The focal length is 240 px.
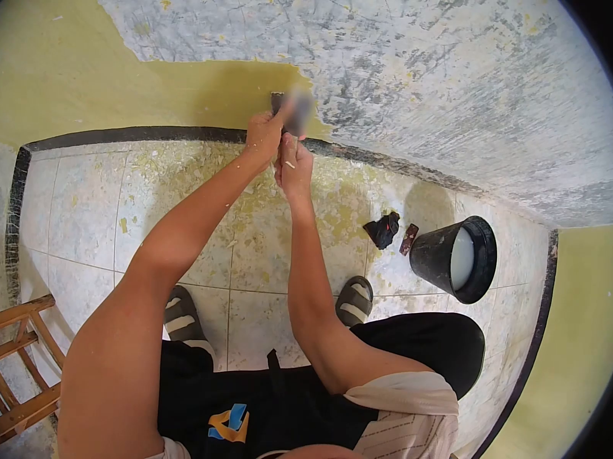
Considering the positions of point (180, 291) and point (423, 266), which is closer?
point (180, 291)

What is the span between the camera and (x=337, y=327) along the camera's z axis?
35.0cm

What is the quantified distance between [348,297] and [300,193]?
348 millimetres

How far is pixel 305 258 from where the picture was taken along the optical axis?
0.44 meters

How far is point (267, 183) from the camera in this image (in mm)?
646

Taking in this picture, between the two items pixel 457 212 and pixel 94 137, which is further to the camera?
pixel 457 212

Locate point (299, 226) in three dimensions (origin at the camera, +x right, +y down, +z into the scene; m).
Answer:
(-0.013, -0.006, 0.447)

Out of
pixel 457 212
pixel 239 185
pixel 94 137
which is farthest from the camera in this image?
pixel 457 212

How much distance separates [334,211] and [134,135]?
0.67 m

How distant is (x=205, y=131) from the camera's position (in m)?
0.56

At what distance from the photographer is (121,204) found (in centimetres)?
55.7

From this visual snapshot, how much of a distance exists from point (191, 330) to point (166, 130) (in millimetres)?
566

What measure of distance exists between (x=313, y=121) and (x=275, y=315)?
52.4 cm

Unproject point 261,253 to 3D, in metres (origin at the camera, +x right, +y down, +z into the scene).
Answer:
(-0.123, 0.067, 0.642)

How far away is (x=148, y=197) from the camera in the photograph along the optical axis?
1.900 ft

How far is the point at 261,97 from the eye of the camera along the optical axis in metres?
0.40

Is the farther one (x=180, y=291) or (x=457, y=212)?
(x=457, y=212)

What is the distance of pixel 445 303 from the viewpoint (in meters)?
0.76

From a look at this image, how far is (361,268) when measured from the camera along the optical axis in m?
0.69

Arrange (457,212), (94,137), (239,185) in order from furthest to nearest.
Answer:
(457,212), (94,137), (239,185)

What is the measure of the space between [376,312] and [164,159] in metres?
0.82

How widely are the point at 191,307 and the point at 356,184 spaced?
1.976 ft

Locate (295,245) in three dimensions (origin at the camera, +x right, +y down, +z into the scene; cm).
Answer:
(-2.1, 3.1, 46.0)
